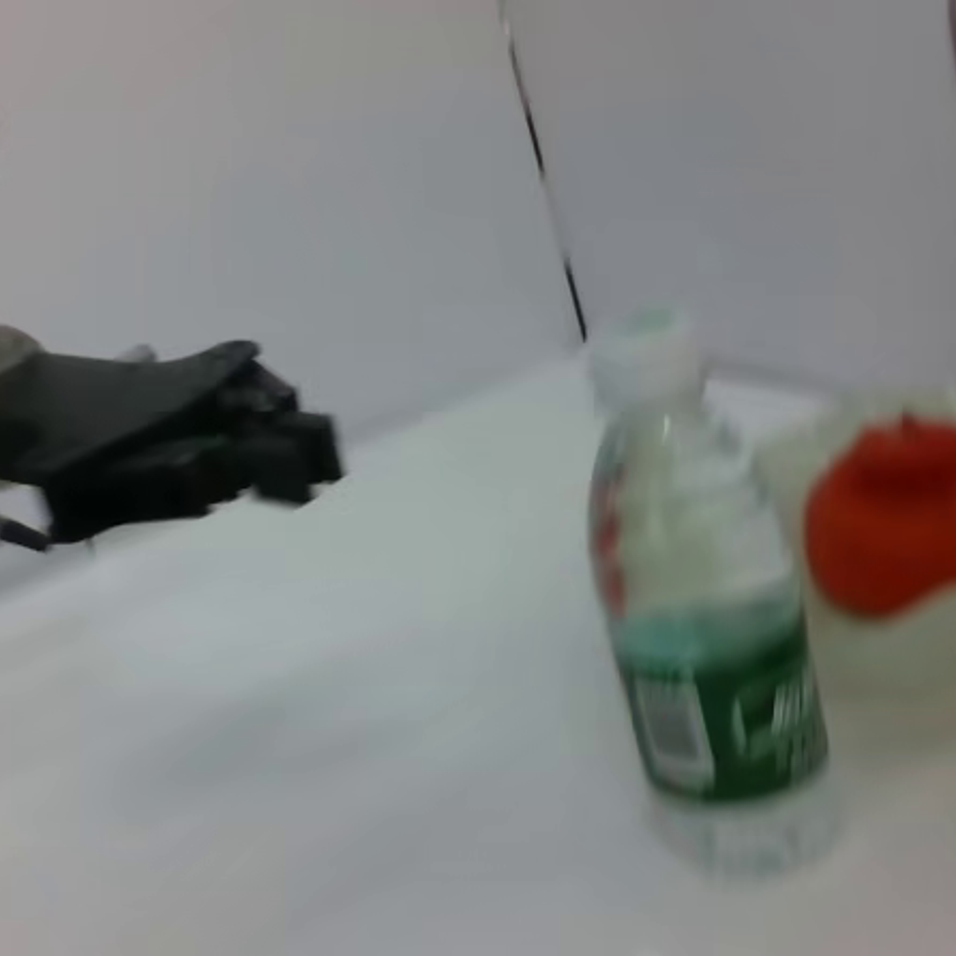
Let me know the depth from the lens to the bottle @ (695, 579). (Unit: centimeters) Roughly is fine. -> Maybe 36 centimeters.
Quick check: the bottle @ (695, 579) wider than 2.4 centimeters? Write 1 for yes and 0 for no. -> 1
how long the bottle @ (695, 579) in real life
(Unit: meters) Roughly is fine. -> Estimated 0.17 meters.
